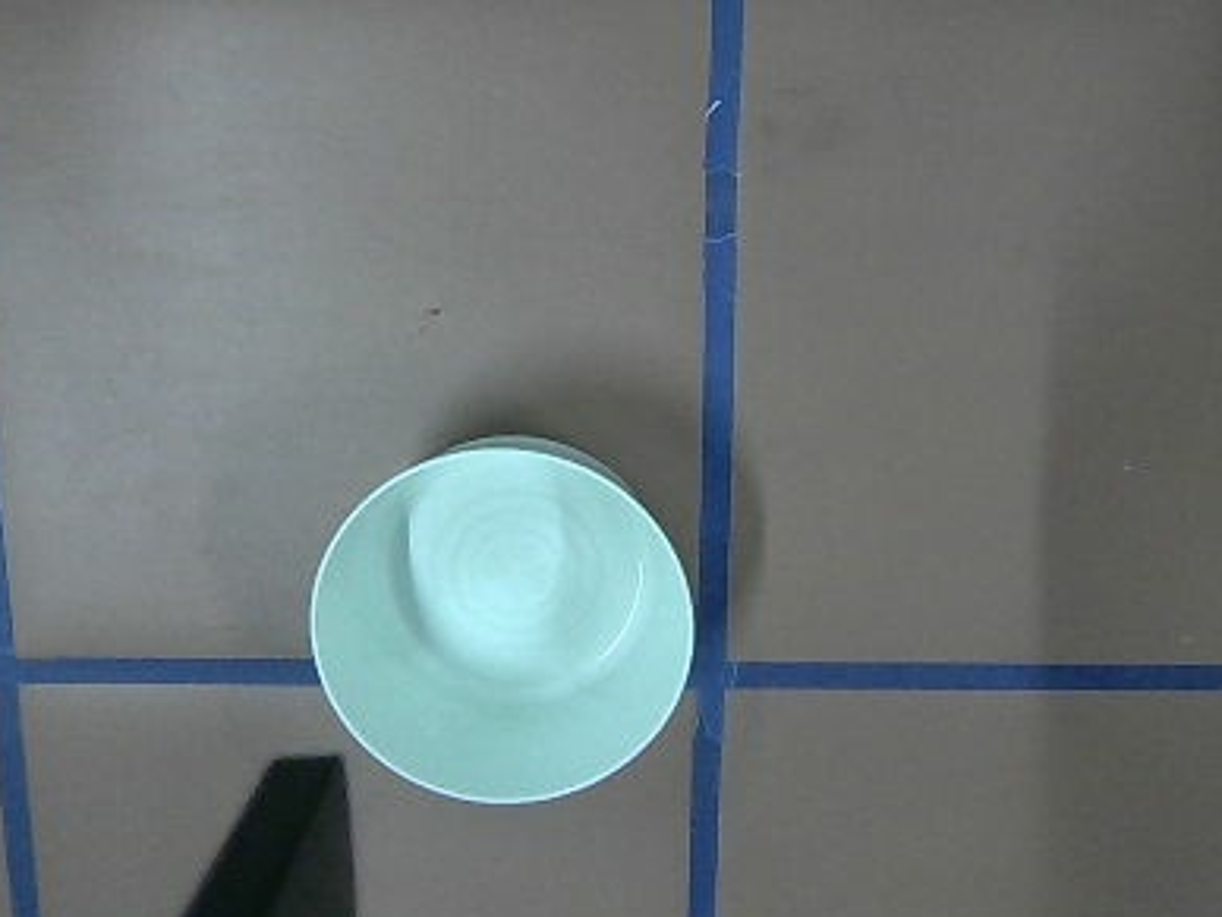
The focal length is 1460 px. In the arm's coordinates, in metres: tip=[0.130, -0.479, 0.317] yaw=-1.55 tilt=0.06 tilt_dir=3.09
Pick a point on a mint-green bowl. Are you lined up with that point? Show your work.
Mint-green bowl: at (499, 628)
Where the gripper would land: (721, 279)
Gap right in the image ≈ -0.078 m
Gap up in the image ≈ -0.120 m
Image right, in the arm's axes = (cos(yaw), sin(yaw)) = (cos(-1.55), sin(-1.55)) = (0.021, -1.000)
Image up, in the arm's axes = (-sin(yaw), cos(yaw)) = (1.000, 0.021)
Move = gap right × image right + gap up × image up = -0.078 × (0.021, -1.000) + (-0.120) × (1.000, 0.021) = (-0.122, 0.075) m
Target = tip + move = (0.130, -0.479) + (-0.122, 0.075) = (0.008, -0.404) m
Distance to move = √((-0.122)² + 0.075²) = 0.143 m
Lined up (within 0.02 m)? 0.143 ≥ 0.02, so no
